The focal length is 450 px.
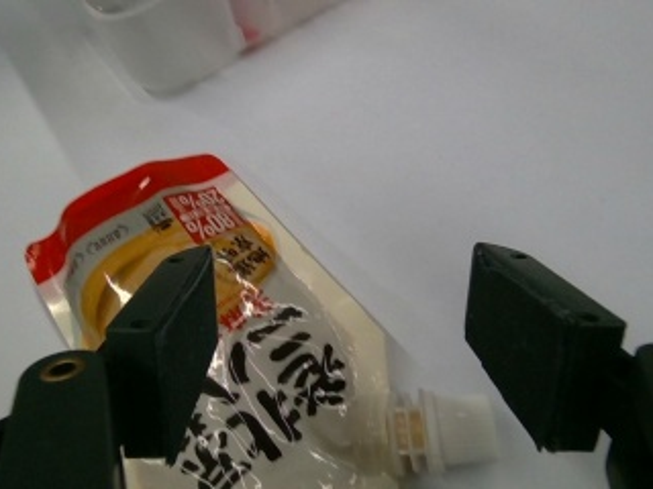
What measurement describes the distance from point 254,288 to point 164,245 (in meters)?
0.039

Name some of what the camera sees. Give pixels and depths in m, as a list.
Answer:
- white spout (439, 428): 0.126 m
- pouch (305, 353): 0.138 m

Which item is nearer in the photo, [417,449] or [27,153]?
[417,449]

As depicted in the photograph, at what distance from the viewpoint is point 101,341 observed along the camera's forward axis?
14.4cm

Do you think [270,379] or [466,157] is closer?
[270,379]

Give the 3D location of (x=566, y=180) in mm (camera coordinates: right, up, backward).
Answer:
(94, 25, -178)

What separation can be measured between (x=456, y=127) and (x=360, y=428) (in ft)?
0.450

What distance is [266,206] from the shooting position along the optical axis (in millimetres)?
185

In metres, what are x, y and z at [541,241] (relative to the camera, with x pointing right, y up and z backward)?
(0.078, 0.001, -0.164)

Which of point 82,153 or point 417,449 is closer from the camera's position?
point 417,449

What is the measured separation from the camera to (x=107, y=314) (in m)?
0.148

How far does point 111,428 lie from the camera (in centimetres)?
5.3

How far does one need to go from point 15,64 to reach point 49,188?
0.133m

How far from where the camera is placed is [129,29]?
19.8 cm

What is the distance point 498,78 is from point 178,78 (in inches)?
6.38

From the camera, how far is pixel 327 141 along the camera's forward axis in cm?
20.6

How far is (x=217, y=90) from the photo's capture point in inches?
9.35

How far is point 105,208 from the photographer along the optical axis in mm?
172
